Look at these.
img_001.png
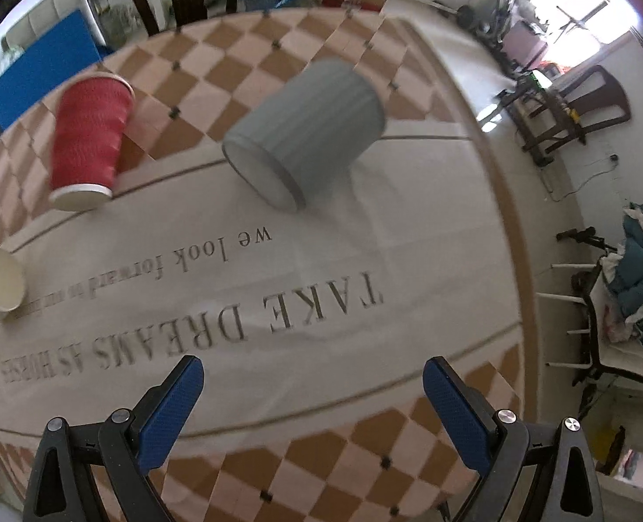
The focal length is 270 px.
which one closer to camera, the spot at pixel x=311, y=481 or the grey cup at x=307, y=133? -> the grey cup at x=307, y=133
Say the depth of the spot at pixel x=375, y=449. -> 201 millimetres
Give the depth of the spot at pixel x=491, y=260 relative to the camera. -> 249 millimetres
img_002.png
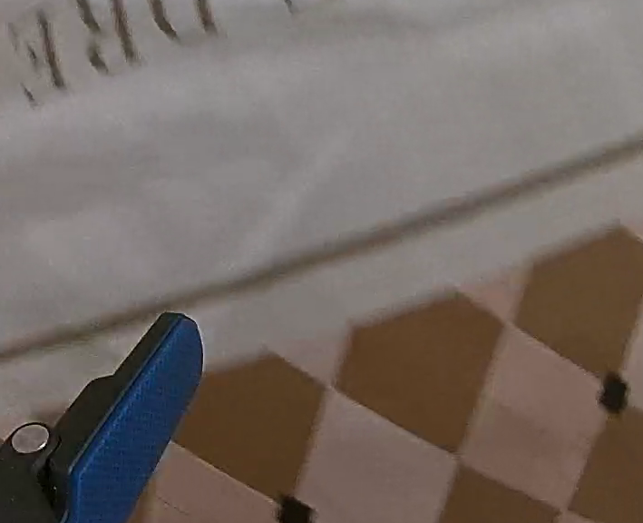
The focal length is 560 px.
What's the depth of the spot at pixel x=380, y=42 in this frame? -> 158 millimetres
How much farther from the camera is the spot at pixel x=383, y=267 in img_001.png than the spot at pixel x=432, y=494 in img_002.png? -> 40 millimetres
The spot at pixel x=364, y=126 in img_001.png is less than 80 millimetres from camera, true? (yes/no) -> no
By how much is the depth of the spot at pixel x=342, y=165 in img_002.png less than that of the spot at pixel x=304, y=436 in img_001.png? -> 28 millimetres
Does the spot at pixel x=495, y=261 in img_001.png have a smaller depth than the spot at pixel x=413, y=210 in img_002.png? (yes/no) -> no
